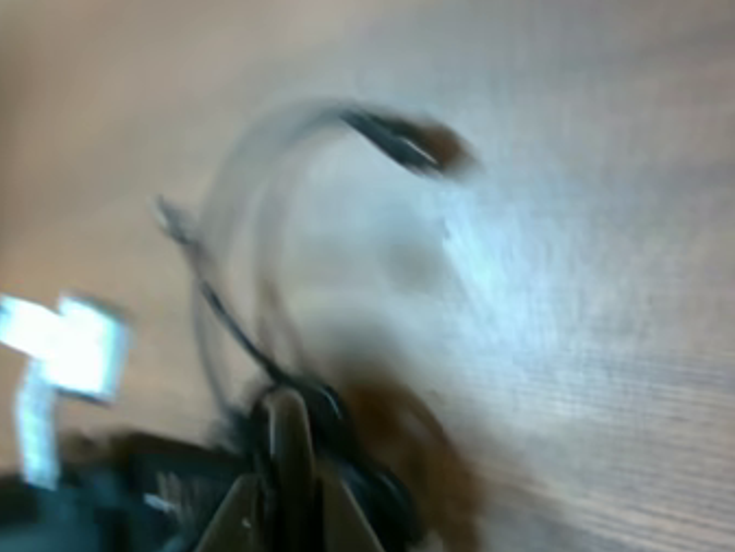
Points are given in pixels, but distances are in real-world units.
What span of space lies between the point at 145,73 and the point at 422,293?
306 millimetres

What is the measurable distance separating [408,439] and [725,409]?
12.0 cm

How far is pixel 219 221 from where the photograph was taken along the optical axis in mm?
403

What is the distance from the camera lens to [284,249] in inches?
14.08

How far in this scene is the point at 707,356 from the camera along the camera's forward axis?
21.5 cm

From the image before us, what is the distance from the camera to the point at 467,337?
0.901 ft

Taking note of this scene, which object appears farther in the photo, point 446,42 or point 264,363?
point 264,363

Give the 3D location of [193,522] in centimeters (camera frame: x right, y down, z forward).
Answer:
(-7.2, 10.1, 28.8)

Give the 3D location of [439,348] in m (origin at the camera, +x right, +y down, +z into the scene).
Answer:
(0.027, 0.028, 0.284)

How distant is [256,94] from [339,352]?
157mm

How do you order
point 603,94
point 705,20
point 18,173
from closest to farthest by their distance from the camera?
point 705,20, point 603,94, point 18,173

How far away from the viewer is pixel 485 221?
0.27m

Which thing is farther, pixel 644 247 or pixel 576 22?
pixel 576 22

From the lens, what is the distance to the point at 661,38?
23.0 cm

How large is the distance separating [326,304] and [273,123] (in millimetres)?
107

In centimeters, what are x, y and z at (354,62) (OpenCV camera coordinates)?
(-0.7, -10.1, 33.1)

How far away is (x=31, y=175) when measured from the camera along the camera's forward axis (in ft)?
2.11

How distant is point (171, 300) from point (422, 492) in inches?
8.66

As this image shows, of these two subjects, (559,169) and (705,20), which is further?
(559,169)

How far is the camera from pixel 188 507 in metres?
0.29

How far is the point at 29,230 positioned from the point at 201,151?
0.992 feet

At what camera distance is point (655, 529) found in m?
0.22

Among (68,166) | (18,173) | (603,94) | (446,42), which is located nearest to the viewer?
(603,94)
